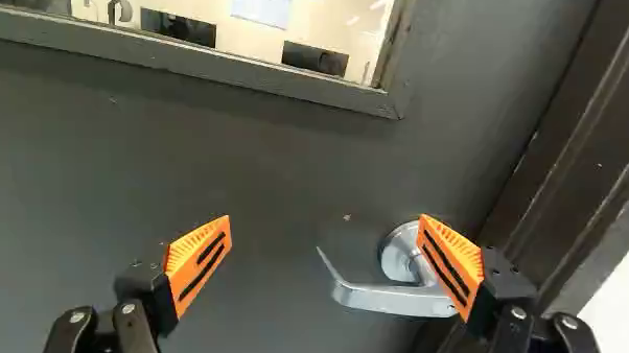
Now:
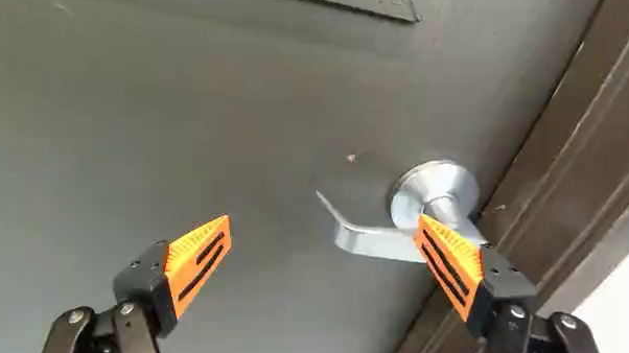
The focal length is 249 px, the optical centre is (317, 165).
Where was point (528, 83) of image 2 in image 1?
[491, 162]
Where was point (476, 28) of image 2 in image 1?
[446, 123]
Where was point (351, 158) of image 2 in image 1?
[347, 217]
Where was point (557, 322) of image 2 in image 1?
on the gripper
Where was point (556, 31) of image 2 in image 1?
[512, 125]
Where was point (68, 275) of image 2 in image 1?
hidden
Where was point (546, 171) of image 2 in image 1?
[509, 237]
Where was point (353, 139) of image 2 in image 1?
[347, 204]
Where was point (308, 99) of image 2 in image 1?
[310, 174]
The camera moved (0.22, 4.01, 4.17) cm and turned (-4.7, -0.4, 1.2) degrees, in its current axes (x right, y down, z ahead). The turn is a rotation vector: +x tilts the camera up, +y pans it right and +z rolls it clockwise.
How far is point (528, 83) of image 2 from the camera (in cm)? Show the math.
Same point in image 1: (491, 162)
Lens distortion: small
With the camera's turn undone = (491, 162) rotated by (4.7, 0.4, -1.2) degrees = (494, 138)
Shift in y = 138 − 83 = 55 px
Pixels from centre = 138 − 165 = -27 px
Depth = (focal length × move down − pixels from centre × move ahead) / shift = (249 × 4.01 − (-27) × 4.17) / 55 = (998.49 − (-112.59)) / 55 = 1111.08 / 55 = 20.2 cm
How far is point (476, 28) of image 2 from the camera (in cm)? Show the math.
Same point in image 1: (446, 123)
Lens distortion: small
With the camera's turn undone = (446, 123) rotated by (4.7, 0.4, -1.2) degrees = (449, 99)
Shift in y = 99 − 28 = 71 px
Pixels from centre = 99 − 165 = -66 px
Depth = (focal length × move down − pixels from centre × move ahead) / shift = (249 × 4.01 − (-66) × 4.17) / 71 = (998.49 − (-275.22)) / 71 = 1273.71 / 71 = 17.9 cm
